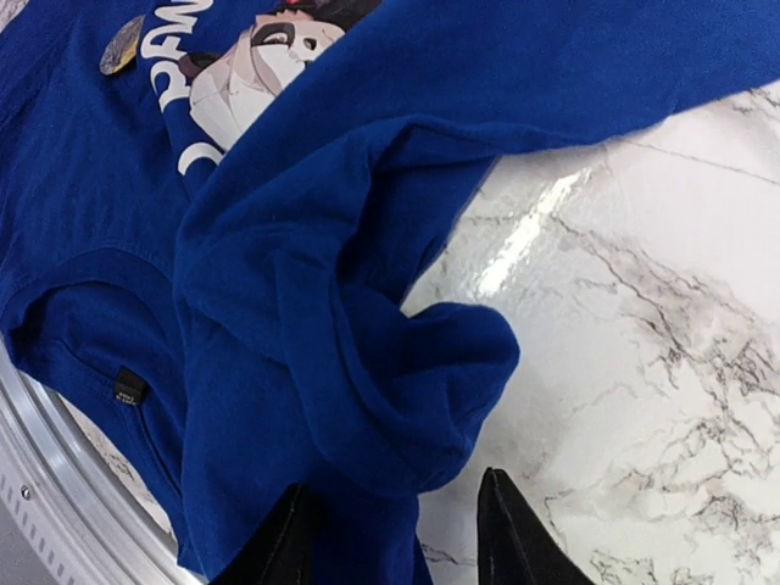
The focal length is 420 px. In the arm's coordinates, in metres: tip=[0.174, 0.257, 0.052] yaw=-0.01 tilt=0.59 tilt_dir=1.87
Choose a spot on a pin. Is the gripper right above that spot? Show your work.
Pin: pixel (120, 51)
Going straight down, the gripper lands at: (384, 502)
Error right in the image: about -0.153 m
Error up in the image: about 0.194 m
Image right, in the arm's axes = (cos(yaw), sin(yaw)) = (cos(-0.01), sin(-0.01)) = (1.000, -0.010)
Image up, in the arm's axes = (-sin(yaw), cos(yaw)) = (0.010, 1.000)
Move = error right * image right + error up * image up = -0.153 * (1.000, -0.010) + 0.194 * (0.010, 1.000) = (-0.151, 0.196) m
Target = tip + move = (0.174, 0.257) + (-0.151, 0.196) = (0.023, 0.453) m
Length of the move = sqrt((-0.151)^2 + 0.196^2) = 0.247 m
Lined up (within 0.02 m)? 0.247 >= 0.02, so no
